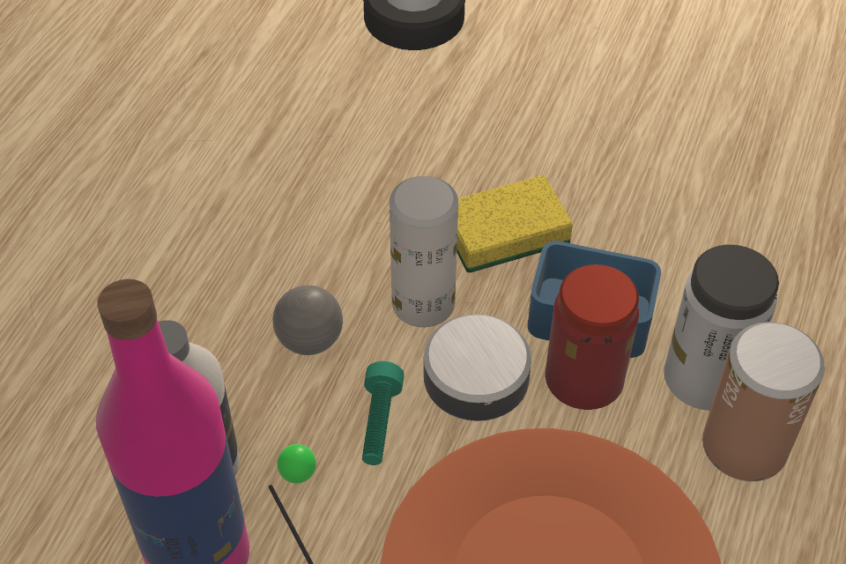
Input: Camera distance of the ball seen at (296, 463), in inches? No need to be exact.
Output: 38 inches
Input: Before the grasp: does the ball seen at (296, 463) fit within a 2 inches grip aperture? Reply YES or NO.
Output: YES
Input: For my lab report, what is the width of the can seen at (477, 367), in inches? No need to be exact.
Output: 3 inches
